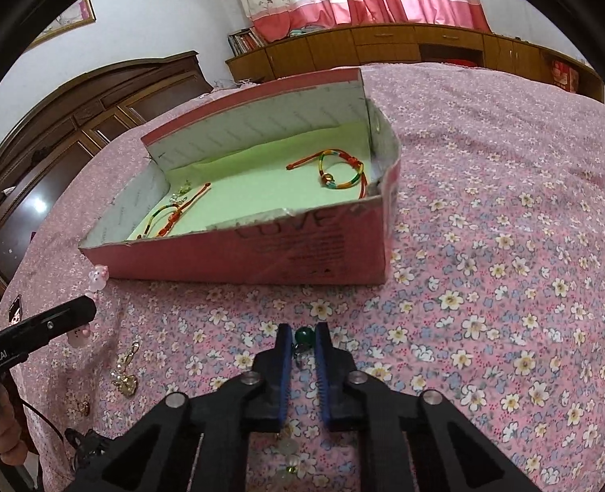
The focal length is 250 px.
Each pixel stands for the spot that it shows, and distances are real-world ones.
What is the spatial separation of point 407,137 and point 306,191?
0.128 meters

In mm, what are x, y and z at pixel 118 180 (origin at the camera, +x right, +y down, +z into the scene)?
(-448, -172, 470)

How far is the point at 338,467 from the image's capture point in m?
0.066

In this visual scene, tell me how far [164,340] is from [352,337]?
0.118 metres

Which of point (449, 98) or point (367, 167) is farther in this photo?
point (449, 98)

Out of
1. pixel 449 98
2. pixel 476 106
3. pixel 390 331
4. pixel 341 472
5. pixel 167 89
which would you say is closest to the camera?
pixel 341 472

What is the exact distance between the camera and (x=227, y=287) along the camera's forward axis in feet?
0.487

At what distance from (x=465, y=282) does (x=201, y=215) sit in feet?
0.709

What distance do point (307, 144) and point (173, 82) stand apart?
1612mm

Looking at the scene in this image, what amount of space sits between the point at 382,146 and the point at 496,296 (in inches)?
5.31

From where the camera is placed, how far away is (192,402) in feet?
0.211

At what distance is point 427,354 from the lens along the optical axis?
0.089 metres

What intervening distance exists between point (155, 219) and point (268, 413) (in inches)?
10.12

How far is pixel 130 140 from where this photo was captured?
602mm

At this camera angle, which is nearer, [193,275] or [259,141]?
[193,275]

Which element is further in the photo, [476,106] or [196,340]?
[476,106]

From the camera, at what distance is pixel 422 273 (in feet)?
0.386

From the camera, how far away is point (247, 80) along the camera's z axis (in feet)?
5.478

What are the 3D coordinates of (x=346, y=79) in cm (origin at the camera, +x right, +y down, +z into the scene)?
(3.7, -14.4, 17.5)

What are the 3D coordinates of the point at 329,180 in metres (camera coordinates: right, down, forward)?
(0.021, -0.052, 0.193)

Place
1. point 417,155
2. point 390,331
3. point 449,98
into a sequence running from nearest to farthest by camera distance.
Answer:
1. point 390,331
2. point 417,155
3. point 449,98

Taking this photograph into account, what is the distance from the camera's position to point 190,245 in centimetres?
11.9

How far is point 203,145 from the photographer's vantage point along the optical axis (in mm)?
257
